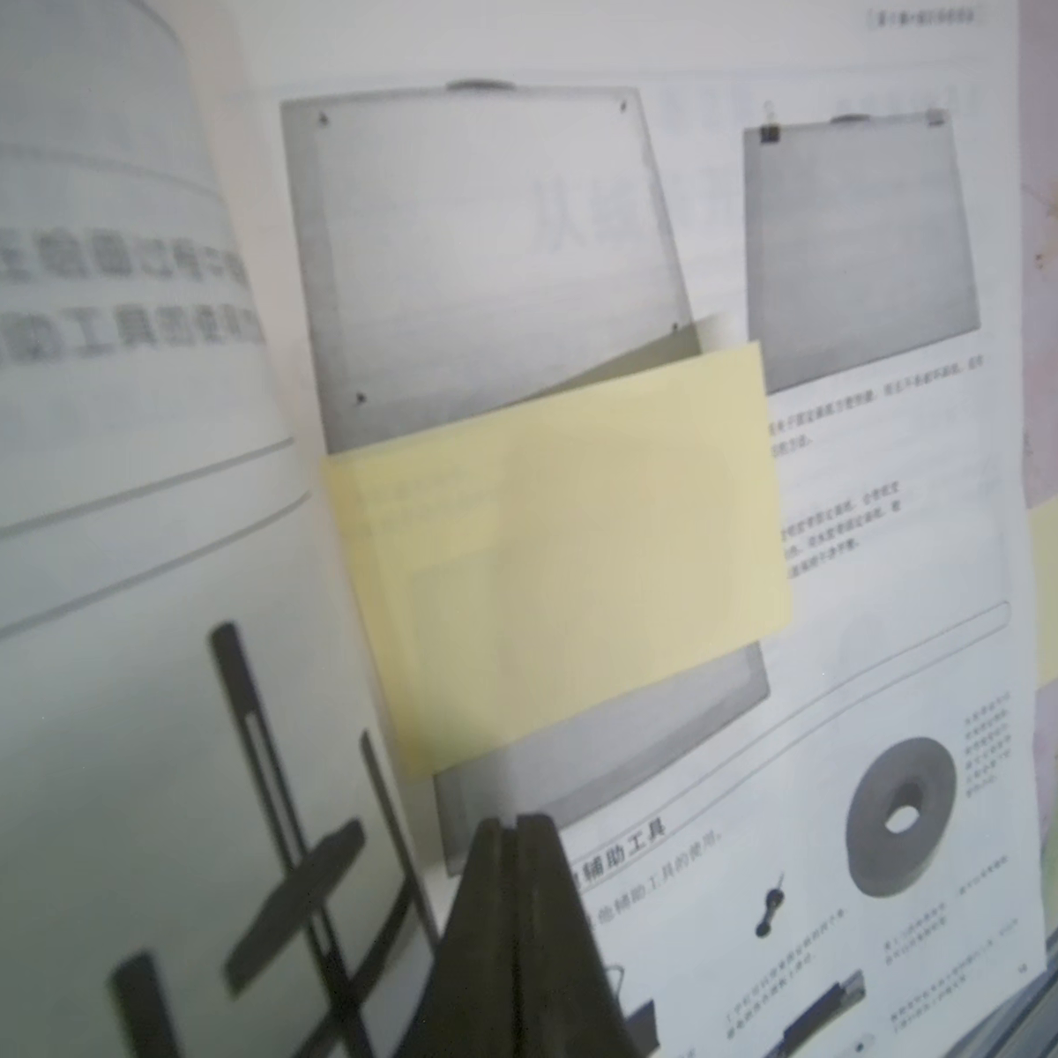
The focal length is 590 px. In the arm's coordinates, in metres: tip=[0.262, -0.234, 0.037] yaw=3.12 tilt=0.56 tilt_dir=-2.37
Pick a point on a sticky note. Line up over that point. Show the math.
Sticky note: pixel (559, 549)
Going straight down, the gripper lands at: (478, 796)
Offset right in the picture ≈ 0.014 m
Offset up in the picture ≈ 0.043 m
Picture right, in the arm's axes = (cos(yaw), sin(yaw)) = (cos(3.12), sin(3.12)) = (-1.000, 0.022)
Picture up, in the arm's axes = (-sin(yaw), cos(yaw)) = (-0.022, -1.000)
Move = offset right · picture right + offset up · picture up = 0.014 · (-1.000, 0.022) + 0.043 · (-0.022, -1.000) = (-0.015, -0.043) m
Goal = tip + move = (0.262, -0.234) + (-0.015, -0.043) = (0.247, -0.277) m
Length of the move = √((-0.015)² + (-0.043)²) = 0.046 m
Lined up before moving (within 0.02 m)? 0.046 ≥ 0.02, so no
